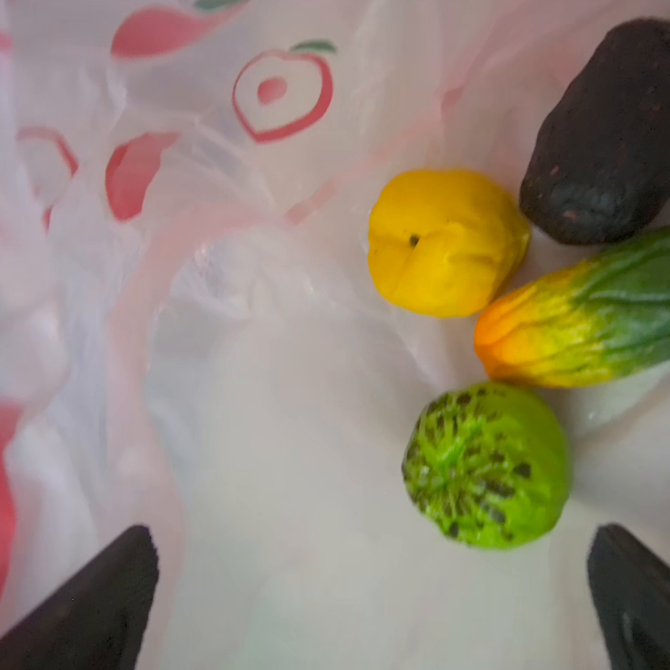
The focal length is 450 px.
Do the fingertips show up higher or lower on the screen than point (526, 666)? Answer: higher
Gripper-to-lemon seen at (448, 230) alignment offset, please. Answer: 0.032 meters to the right / 0.021 meters up
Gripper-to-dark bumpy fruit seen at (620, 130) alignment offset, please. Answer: 0.090 meters to the right / 0.063 meters up
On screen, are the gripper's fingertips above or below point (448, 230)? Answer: below
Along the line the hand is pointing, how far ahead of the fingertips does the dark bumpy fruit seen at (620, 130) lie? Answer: 0.109 meters
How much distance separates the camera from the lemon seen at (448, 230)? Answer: 0.198 meters
